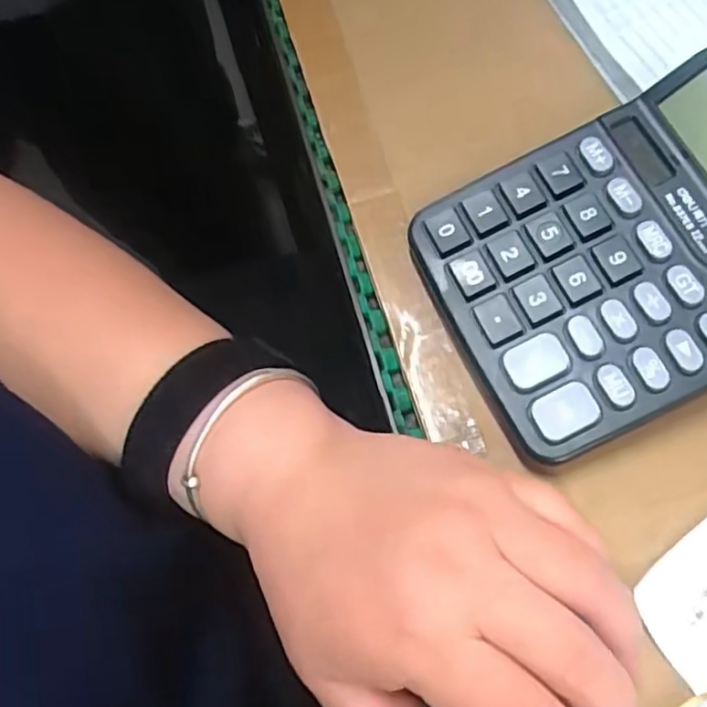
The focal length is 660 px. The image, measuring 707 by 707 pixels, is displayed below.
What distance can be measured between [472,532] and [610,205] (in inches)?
5.53

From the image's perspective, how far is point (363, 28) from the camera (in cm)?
34.2

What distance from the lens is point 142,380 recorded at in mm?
251

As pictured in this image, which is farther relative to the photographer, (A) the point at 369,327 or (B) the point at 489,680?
(A) the point at 369,327

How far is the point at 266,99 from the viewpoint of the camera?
1.07 metres

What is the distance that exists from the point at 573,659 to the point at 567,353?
0.349 feet

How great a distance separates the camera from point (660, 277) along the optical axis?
238mm

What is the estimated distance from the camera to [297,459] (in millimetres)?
225

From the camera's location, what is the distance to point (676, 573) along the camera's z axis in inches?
8.60

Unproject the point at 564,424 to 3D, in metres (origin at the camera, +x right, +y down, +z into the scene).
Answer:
(0.075, 0.025, 0.227)

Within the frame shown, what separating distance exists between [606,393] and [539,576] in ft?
0.25

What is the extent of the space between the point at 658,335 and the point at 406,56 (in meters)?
0.22

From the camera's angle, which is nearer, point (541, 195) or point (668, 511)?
point (668, 511)

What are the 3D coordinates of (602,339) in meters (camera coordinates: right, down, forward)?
(0.092, -0.005, 0.236)

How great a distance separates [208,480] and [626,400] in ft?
0.49

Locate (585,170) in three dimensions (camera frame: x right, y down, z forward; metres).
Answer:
(0.092, -0.072, 0.256)

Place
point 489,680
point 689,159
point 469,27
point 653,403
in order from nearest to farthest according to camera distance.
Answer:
point 489,680
point 653,403
point 689,159
point 469,27

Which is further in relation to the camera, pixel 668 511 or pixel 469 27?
pixel 469 27

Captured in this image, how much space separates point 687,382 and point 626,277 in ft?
0.15

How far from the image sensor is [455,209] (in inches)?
10.38

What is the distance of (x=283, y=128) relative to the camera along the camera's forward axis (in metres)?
1.09

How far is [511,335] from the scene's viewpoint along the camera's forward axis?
0.24 meters

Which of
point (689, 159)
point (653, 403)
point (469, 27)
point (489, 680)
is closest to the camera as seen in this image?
point (489, 680)
